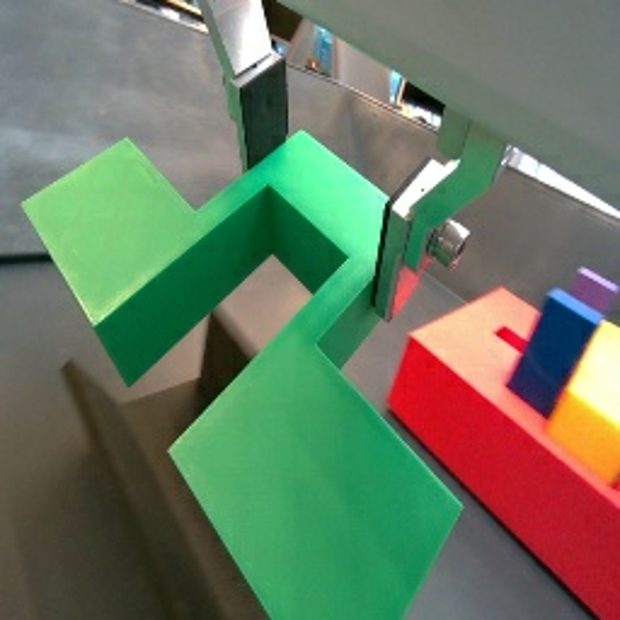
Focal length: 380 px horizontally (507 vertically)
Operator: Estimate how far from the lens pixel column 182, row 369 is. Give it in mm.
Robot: 259 mm.
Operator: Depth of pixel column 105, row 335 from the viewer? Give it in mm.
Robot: 116 mm.
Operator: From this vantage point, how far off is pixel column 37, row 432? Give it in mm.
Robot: 192 mm.
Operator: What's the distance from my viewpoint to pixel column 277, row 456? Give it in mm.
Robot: 92 mm.
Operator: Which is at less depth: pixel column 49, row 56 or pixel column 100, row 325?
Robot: Pixel column 100, row 325.
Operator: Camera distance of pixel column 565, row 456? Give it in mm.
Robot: 222 mm.
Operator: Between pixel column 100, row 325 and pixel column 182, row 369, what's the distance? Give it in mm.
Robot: 150 mm.
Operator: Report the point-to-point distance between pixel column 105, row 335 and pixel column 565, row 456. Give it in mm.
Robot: 248 mm.
